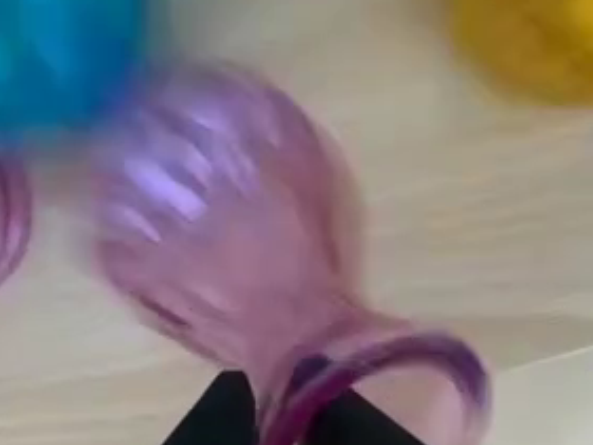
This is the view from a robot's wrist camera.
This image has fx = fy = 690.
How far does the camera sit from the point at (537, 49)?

Roughly 18.3 cm from the viewpoint.

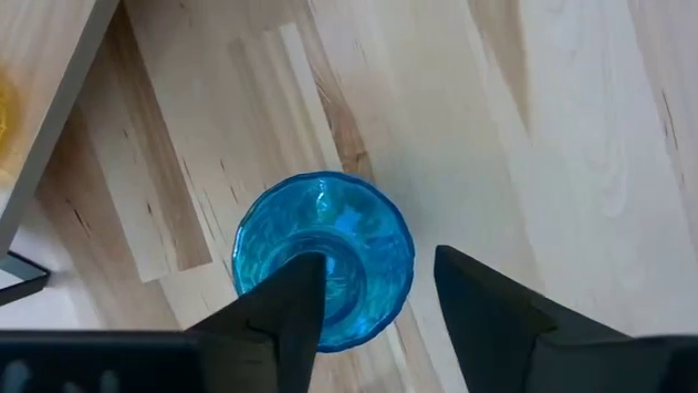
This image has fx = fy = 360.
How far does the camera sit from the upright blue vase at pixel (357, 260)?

Roughly 11.9 cm from the viewpoint.

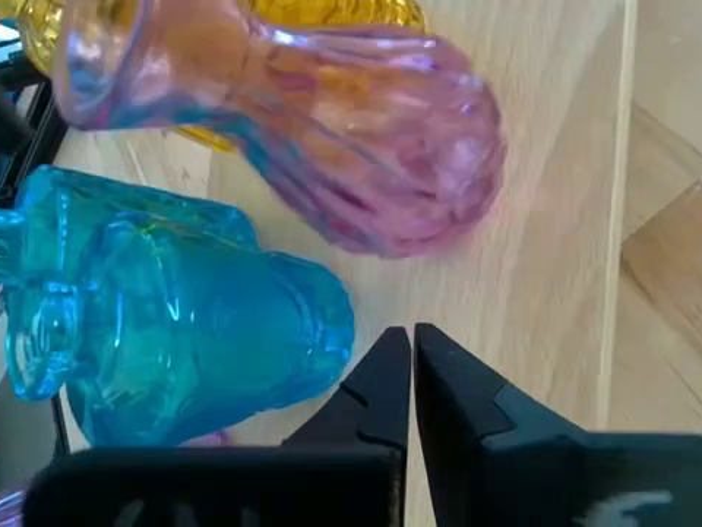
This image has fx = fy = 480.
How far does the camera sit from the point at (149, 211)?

Roughly 18.3 cm from the viewpoint.

